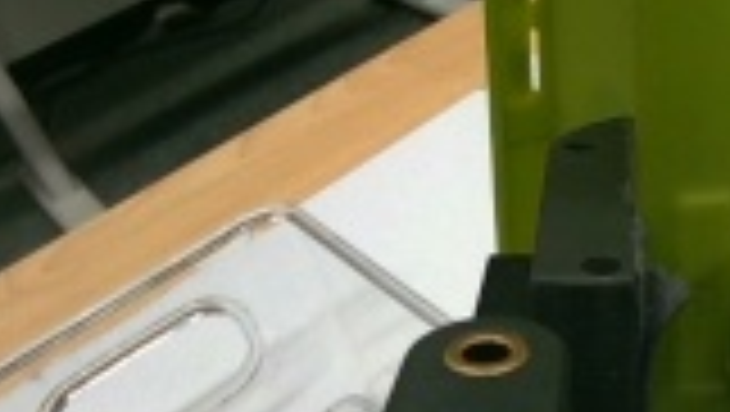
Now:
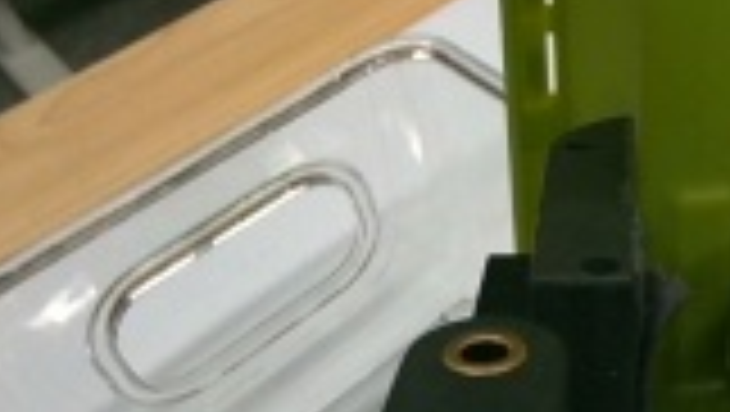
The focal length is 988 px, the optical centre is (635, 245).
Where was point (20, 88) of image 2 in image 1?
[61, 227]
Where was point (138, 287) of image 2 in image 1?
[74, 391]
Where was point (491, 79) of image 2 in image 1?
[333, 231]
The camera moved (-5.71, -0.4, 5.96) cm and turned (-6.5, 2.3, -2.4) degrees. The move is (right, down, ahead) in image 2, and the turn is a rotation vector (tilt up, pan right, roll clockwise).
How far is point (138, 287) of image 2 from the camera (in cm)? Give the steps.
Same point in image 1: (74, 391)
Lens distortion: small
With the camera's turn undone = (74, 391) rotated by (6.5, -2.3, 2.4) degrees = (22, 255)
Shift in x = 22 - 138 = -116 px
Pixels from centre = 22 - 635 = -613 px
Depth = (focal length * move right - pixels from centre * move ahead) / shift = (988 * (-5.71) - (-613) * 5.96) / (-116) = (-5641.48 - (-3653.48)) / (-116) = -1988 / (-116) = 17.1 cm
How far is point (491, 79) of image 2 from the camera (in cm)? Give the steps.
Same point in image 1: (333, 231)
Lens distortion: small
With the camera's turn undone = (333, 231) rotated by (6.5, -2.3, 2.4) degrees = (289, 103)
Shift in x = 289 - 491 = -202 px
Pixels from centre = 289 - 635 = -346 px
Depth = (focal length * move right - pixels from centre * move ahead) / shift = (988 * (-5.71) - (-346) * 5.96) / (-202) = (-5641.48 - (-2062.16)) / (-202) = -3579.32 / (-202) = 17.7 cm
